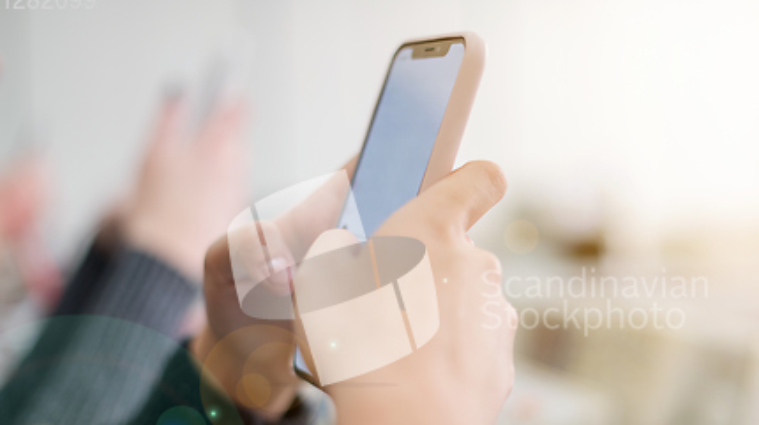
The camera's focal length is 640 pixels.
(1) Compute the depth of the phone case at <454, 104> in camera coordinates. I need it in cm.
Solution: 24 centimeters
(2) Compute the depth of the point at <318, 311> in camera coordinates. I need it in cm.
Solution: 19 centimeters
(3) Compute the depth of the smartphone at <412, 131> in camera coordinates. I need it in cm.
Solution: 26 centimeters
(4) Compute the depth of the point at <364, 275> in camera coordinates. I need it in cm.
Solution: 20 centimeters
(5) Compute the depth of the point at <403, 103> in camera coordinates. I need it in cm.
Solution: 27 centimeters
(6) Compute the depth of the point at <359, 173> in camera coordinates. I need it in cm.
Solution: 27 centimeters
